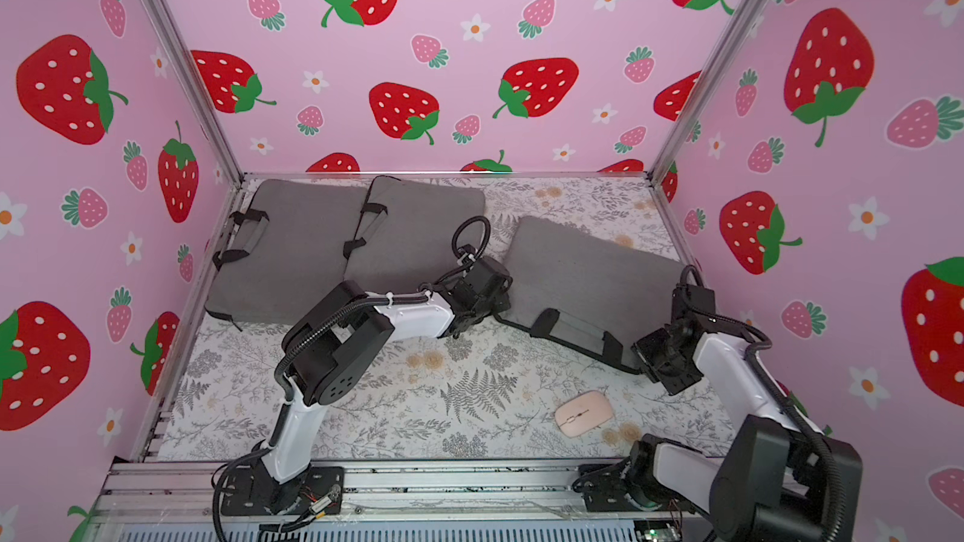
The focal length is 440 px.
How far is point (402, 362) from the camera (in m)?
0.901
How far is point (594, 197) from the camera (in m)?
1.189
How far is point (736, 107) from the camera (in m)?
0.962
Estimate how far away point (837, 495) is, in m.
0.364
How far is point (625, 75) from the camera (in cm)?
104.4
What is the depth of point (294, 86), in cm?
106.3
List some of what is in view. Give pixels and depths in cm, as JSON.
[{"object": "pink computer mouse", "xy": [577, 416], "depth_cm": 81.3}]
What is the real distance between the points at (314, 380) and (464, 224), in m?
0.426
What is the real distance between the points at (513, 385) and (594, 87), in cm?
72.2
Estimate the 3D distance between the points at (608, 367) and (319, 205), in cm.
76.0
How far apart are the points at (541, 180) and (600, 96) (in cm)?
26.6
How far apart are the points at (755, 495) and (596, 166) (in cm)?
95.6
